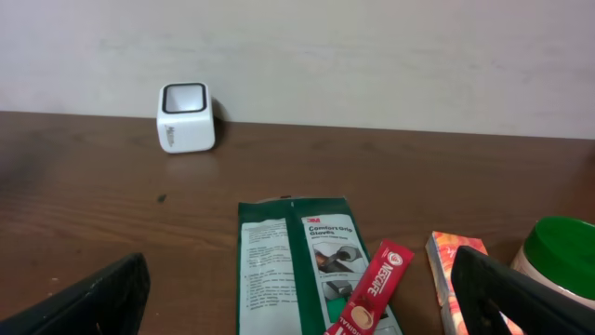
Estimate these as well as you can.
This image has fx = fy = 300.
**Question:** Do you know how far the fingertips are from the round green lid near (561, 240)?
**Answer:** About 25.1 cm.

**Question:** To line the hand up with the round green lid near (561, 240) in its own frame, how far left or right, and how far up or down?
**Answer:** Move the gripper 20.7 cm right and 7.8 cm down.

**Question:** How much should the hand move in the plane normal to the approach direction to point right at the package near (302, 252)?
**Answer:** Aligning the claw with the package near (302, 252) in the gripper's own frame takes 0.7 cm right and 13.5 cm down.

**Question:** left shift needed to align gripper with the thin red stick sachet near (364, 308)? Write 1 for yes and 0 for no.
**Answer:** 0

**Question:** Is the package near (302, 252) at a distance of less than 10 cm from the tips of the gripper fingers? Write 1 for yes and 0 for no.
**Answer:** 0

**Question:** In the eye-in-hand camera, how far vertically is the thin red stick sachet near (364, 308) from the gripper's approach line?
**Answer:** Move 13.6 cm down.

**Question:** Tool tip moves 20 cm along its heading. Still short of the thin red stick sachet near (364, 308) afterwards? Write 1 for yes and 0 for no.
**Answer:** 0

